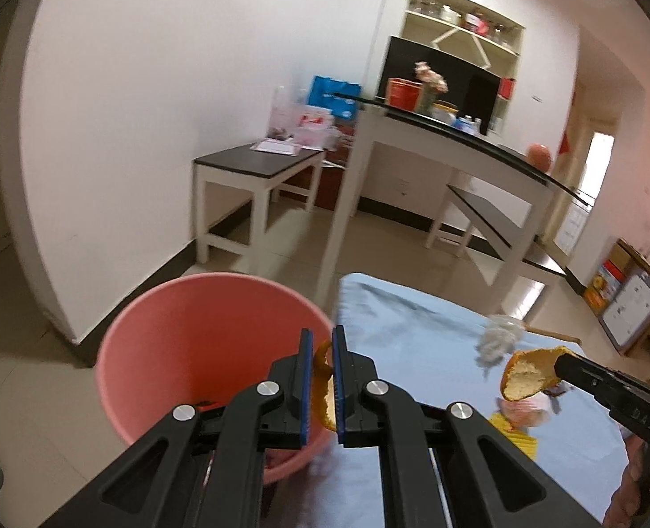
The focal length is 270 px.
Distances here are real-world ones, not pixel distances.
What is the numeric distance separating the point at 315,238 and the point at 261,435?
1.465 meters

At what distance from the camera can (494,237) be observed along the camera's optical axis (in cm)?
96.0

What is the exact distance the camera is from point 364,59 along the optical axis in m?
1.446

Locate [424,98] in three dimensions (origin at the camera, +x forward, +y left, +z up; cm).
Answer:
(121.5, -53.9, 89.7)

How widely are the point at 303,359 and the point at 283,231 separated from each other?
143.7cm

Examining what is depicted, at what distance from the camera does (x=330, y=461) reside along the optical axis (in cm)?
17.5

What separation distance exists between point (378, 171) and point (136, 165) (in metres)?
1.585

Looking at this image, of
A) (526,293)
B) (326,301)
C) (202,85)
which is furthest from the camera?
(526,293)

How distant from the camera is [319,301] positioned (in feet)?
3.305

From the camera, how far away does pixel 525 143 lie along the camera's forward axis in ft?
4.801

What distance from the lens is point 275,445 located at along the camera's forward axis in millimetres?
68

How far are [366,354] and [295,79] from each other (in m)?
1.701

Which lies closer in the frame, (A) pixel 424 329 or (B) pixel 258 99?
(A) pixel 424 329

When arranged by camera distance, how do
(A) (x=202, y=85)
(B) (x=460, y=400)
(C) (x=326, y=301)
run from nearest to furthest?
1. (B) (x=460, y=400)
2. (A) (x=202, y=85)
3. (C) (x=326, y=301)

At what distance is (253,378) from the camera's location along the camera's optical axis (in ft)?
1.098

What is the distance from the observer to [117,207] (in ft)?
1.900

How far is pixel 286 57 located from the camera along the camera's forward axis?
3.894 ft

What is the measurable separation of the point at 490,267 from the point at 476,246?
26.0 cm

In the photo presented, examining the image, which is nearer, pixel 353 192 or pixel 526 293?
pixel 353 192

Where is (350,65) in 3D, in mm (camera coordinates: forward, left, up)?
(1485, -176, 1333)

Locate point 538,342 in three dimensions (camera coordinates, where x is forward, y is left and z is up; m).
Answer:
(0.349, -0.367, -0.134)

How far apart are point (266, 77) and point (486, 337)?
1.393 m

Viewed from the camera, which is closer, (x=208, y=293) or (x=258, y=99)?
(x=208, y=293)
